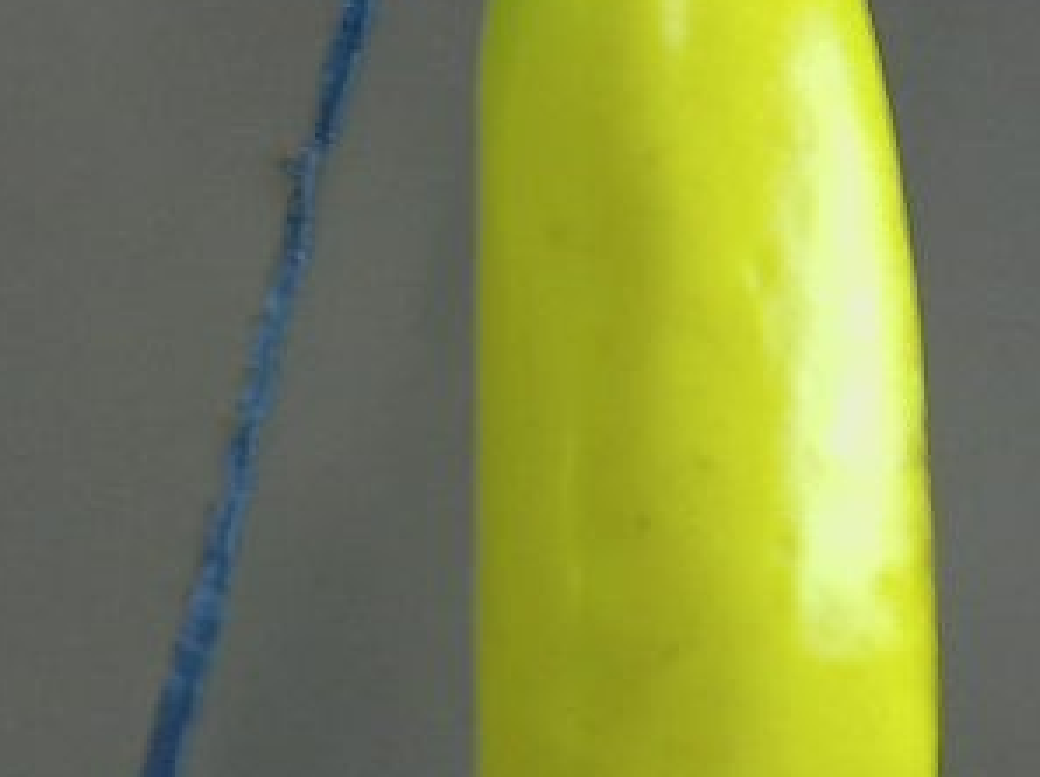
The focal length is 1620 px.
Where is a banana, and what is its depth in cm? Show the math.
Position in the image: (705, 586)
Edges: (477, 365), (919, 365)
Span in pixels = 919 - 477 = 442 px
Actual span ≈ 3.7 cm
Distance from the camera = focal length × actual span / span in pixels = 1620 × 3.7 / 442 = 13.6 cm
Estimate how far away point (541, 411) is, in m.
0.132
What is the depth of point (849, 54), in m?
0.140
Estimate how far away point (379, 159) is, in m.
0.384
